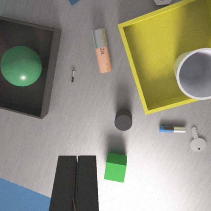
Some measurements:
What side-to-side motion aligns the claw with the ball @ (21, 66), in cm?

Just about 10.4 cm to the left.

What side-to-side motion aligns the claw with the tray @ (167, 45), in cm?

Just about 12.8 cm to the right.

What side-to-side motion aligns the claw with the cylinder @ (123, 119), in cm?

Just about 6.0 cm to the right.

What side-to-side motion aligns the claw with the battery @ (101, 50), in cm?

Just about 2.2 cm to the right.

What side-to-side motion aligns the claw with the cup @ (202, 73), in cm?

Just about 18.3 cm to the right.

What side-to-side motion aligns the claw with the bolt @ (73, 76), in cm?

Just about 2.8 cm to the left.

